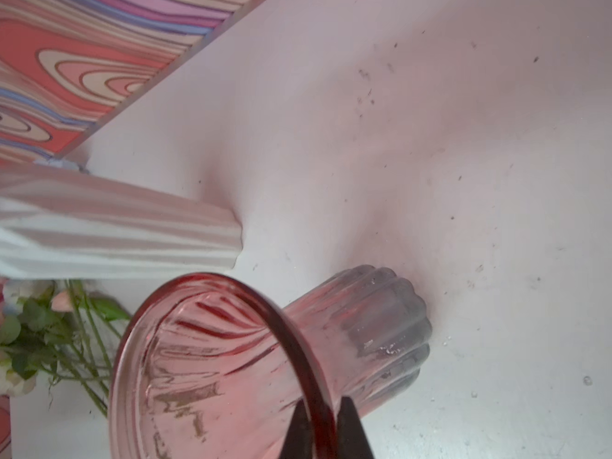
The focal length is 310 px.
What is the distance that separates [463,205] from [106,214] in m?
0.288

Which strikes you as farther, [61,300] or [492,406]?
[61,300]

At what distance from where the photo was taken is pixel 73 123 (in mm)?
584

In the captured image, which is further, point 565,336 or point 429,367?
point 429,367

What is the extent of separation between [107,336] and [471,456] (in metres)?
0.500

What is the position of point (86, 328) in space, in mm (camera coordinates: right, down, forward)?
(-348, 148, 506)

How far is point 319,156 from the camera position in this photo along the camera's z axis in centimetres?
33.8

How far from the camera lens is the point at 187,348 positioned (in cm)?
13.3

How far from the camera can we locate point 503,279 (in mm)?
243

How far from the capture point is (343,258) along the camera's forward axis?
313 mm

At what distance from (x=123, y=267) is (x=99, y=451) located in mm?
383

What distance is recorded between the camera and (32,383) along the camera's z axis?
56.7cm

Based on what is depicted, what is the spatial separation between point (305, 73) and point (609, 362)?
0.366 m

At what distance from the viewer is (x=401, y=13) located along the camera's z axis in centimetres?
30.9

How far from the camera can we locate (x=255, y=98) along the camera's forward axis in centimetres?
39.0

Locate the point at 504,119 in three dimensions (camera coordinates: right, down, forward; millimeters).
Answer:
(167, -86, 255)

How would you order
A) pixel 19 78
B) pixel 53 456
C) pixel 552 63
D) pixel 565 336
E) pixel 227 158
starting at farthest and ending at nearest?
pixel 53 456
pixel 19 78
pixel 227 158
pixel 552 63
pixel 565 336
